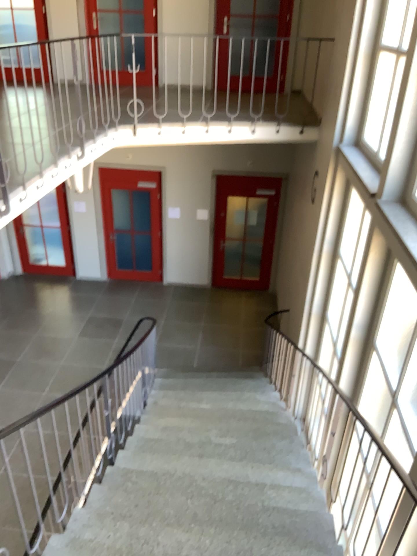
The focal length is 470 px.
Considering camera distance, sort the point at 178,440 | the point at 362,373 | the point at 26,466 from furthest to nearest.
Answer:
the point at 178,440 → the point at 362,373 → the point at 26,466

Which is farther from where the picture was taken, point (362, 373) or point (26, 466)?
point (362, 373)

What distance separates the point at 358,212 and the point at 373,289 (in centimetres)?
115

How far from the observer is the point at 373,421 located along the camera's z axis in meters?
3.53

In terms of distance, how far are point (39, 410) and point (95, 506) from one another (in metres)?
0.95

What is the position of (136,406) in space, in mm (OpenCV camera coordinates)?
(-719, 1364, 4742)

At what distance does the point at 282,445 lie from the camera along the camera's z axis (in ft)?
13.8

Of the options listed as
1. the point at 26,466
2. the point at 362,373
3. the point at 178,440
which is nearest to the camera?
the point at 26,466

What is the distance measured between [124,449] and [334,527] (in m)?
1.76

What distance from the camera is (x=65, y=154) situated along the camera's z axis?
407 cm

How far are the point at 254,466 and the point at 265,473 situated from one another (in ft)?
0.44

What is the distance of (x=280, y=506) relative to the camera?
309cm

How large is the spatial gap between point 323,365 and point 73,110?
3377mm

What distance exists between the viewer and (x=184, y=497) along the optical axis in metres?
3.15

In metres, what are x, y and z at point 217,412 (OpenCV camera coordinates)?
(0.10, 1.48, 4.90)

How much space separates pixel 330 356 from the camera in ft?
15.3

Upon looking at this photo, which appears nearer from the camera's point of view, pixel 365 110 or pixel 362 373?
pixel 362 373

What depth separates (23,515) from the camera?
7.15 feet

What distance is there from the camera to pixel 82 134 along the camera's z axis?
4309mm

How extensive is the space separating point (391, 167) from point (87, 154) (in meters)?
2.74

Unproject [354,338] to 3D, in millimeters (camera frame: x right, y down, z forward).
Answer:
(1226, 560, 3908)

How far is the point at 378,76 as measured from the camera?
12.7ft
